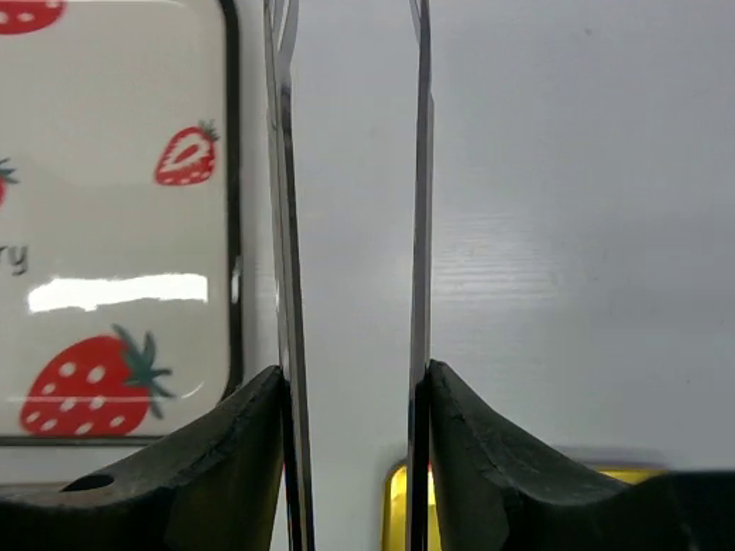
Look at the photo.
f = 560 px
farther from camera (the surface at <136, 461> vs the surface at <177, 55>) - the surface at <177, 55>
camera range to the surface at <265, 163> - 0.315 meters
the surface at <326, 487> range from camera - 0.313 meters
straight-line distance the surface at <203, 121> to the surface at <680, 268> - 0.280 meters
estimated depth of the surface at <147, 376> - 0.313 meters
